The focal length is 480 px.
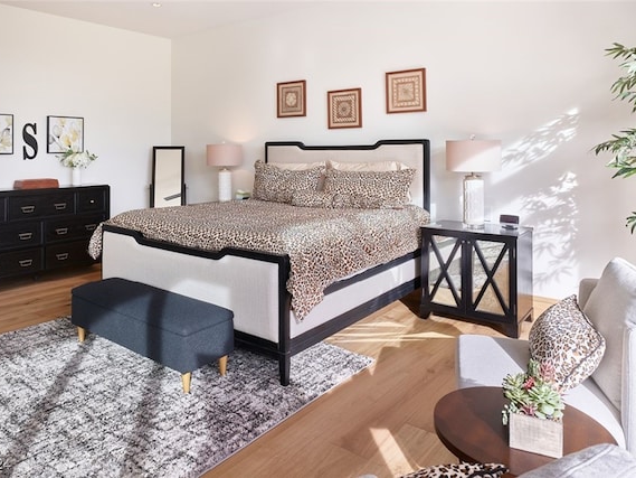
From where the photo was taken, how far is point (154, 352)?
8.45 feet

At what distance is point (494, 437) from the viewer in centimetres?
133

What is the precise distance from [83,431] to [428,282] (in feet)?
8.62

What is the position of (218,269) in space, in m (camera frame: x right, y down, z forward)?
(-0.60, 0.18, 2.89)

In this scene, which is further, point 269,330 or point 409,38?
point 409,38

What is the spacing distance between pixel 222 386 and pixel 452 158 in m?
2.47

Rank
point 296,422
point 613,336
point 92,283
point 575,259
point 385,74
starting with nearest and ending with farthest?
1. point 613,336
2. point 296,422
3. point 92,283
4. point 575,259
5. point 385,74

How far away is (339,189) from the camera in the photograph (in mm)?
4339

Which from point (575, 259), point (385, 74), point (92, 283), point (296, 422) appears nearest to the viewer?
point (296, 422)

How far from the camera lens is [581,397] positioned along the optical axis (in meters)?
1.68

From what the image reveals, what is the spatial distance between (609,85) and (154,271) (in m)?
3.57

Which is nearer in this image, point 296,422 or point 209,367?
point 296,422

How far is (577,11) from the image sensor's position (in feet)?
12.2

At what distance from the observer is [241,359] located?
9.73 ft

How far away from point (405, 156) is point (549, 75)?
4.30ft

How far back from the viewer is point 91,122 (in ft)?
18.4

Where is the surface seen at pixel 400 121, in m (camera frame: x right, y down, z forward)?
(0.79, -1.12, 4.64)

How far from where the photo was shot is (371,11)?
4.66 m

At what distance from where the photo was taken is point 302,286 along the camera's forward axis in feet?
8.70

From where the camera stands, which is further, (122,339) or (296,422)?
(122,339)

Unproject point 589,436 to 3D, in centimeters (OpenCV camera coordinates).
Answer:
(74, 54, 134)

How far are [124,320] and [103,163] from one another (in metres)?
3.68

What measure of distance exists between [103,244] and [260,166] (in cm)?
189
